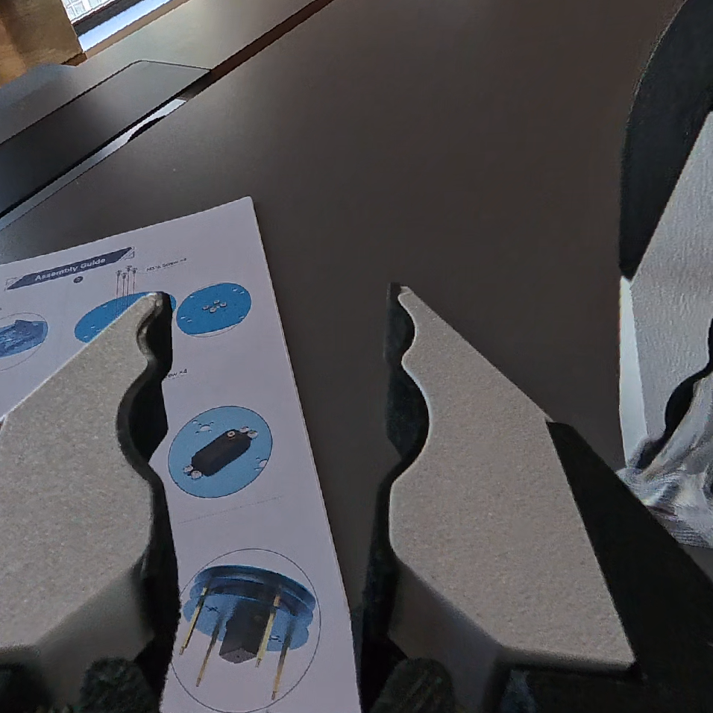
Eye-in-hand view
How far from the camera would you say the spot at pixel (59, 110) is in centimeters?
46.2 centimetres
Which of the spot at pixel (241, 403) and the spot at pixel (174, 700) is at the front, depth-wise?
the spot at pixel (174, 700)
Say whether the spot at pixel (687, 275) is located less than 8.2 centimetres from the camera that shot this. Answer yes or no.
no
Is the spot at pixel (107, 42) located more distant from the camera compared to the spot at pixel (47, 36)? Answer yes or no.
yes
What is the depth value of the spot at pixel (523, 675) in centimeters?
6.4 centimetres
